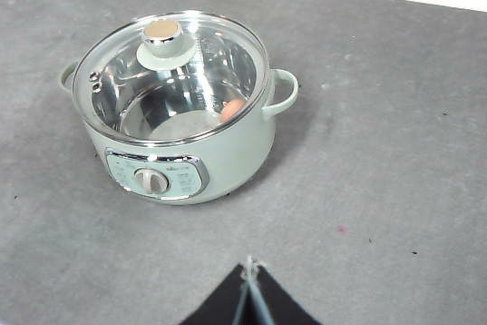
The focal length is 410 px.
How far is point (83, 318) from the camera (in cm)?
47.1
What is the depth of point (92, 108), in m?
0.494
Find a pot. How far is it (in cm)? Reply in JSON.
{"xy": [182, 141], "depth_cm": 44.0}
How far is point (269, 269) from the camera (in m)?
0.491
